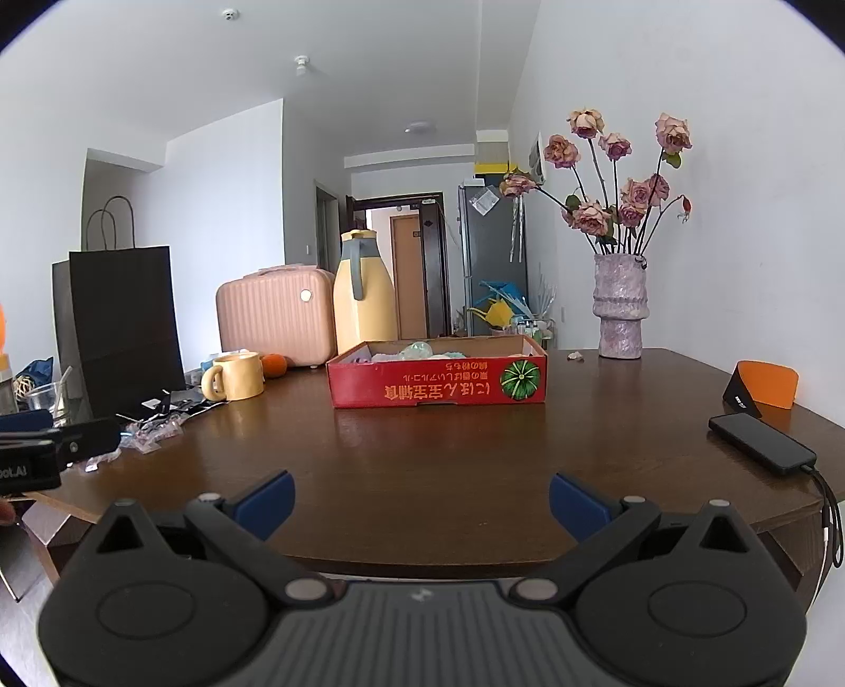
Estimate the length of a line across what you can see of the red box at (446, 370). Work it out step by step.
Real size ≈ 32.5 cm
Endpoints: (328, 374), (548, 368)
Apparent size = √((548 − 328)² + (374 − 368)²) = 220 px
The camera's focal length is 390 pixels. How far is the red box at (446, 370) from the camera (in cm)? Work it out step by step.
Distance from the camera = focal length × real size ÷ apparent size = 390 × 32.5 ÷ 220 = 57.6 cm
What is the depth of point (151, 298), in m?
0.638
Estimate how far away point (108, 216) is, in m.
2.884
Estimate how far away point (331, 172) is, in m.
3.975
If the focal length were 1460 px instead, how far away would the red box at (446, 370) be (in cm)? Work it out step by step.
Distance from the camera = focal length × real size ÷ apparent size = 1460 × 32.5 ÷ 220 = 215.7 cm
